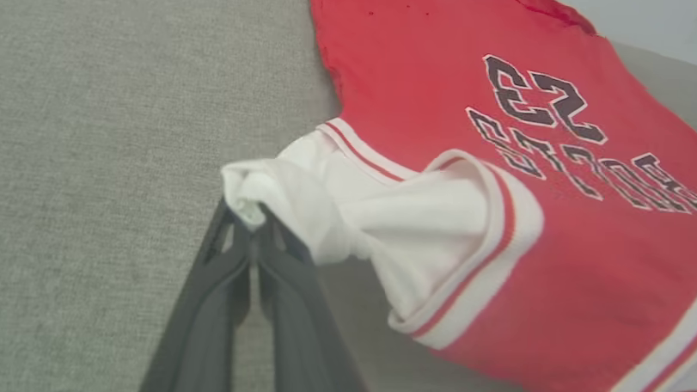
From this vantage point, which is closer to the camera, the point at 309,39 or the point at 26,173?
the point at 26,173

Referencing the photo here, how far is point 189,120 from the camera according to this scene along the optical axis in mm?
220

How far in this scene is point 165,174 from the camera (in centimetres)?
19.7

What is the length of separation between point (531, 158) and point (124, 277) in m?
0.239

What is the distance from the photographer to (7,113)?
0.185 metres

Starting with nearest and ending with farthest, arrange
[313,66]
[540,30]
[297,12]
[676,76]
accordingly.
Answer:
[313,66] → [297,12] → [540,30] → [676,76]

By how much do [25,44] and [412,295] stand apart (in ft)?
0.827

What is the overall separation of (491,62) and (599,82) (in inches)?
4.82

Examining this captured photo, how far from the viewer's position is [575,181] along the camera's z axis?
27.3 cm

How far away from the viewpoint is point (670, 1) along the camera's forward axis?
735mm

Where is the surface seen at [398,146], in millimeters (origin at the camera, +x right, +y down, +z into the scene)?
(26, -27, 233)

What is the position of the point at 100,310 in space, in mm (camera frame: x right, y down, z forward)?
(-99, 47, 157)

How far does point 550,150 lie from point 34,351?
30.0 cm

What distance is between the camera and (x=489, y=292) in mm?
134

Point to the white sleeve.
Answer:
(318, 205)

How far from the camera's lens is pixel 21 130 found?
0.182 metres

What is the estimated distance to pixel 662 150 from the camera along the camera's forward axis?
0.350m

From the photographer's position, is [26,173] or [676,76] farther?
[676,76]
